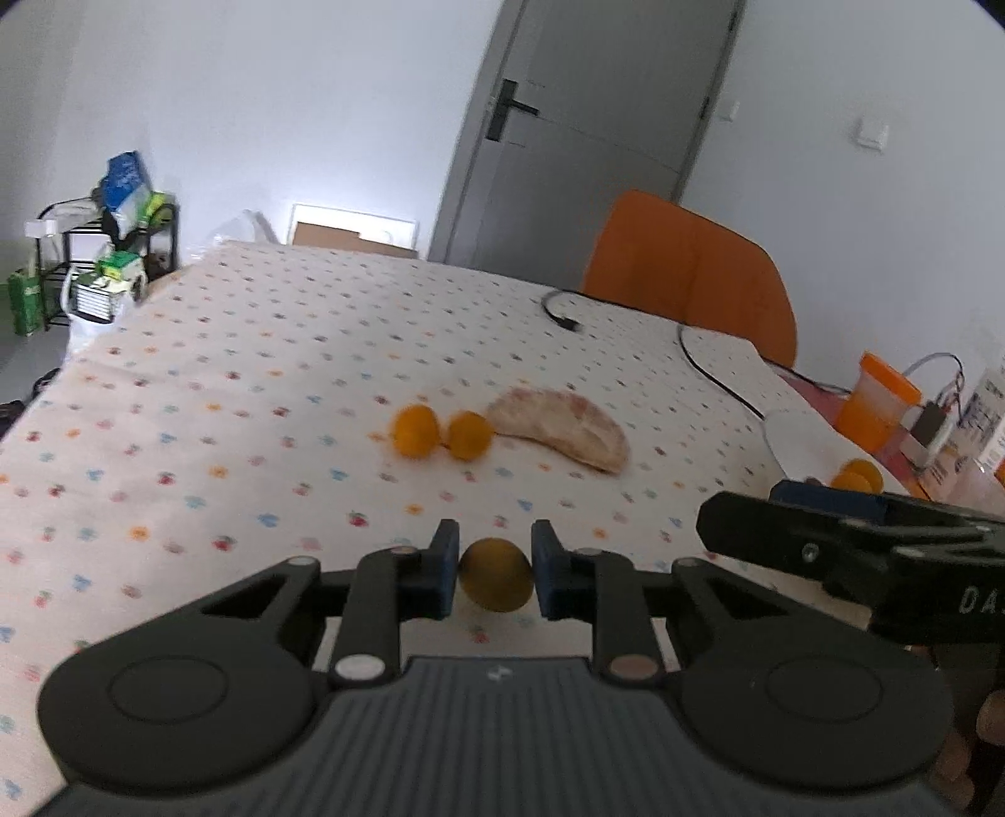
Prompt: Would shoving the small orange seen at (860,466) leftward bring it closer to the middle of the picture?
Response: Yes.

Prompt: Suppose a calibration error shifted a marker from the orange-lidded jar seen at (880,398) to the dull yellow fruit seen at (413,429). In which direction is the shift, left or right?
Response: Left.

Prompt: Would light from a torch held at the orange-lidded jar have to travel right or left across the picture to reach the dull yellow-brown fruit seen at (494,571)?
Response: Left.

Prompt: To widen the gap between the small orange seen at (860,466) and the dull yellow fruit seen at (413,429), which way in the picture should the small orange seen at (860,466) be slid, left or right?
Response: Right.

